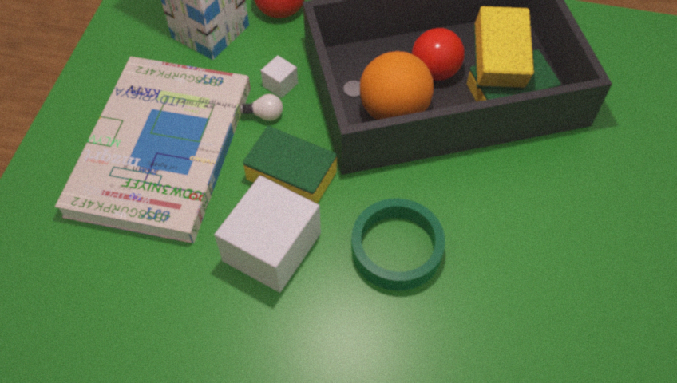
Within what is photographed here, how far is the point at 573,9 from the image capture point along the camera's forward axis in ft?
3.052

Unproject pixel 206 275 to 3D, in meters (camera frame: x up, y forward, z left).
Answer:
(-0.086, 0.725, 0.135)

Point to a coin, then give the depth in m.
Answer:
[352,88], 0.852 m

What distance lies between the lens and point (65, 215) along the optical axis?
75.9 centimetres

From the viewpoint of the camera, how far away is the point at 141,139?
789 millimetres

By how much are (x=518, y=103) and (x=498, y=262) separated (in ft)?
0.562

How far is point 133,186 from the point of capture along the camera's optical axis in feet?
2.480

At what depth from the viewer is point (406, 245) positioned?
74.4cm

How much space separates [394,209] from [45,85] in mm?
1504

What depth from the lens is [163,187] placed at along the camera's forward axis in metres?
0.755

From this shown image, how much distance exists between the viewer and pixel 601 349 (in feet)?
2.239

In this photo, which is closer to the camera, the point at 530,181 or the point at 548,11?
the point at 530,181

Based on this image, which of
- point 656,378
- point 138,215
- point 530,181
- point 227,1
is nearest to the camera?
point 656,378

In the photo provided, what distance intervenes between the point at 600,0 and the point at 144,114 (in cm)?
171.6

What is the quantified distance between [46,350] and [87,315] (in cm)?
4.9

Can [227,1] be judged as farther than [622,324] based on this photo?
Yes

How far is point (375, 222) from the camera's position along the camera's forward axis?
756 mm

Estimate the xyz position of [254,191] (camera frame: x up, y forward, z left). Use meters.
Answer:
(0.000, 0.711, 0.085)

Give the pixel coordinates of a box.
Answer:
(269,233)
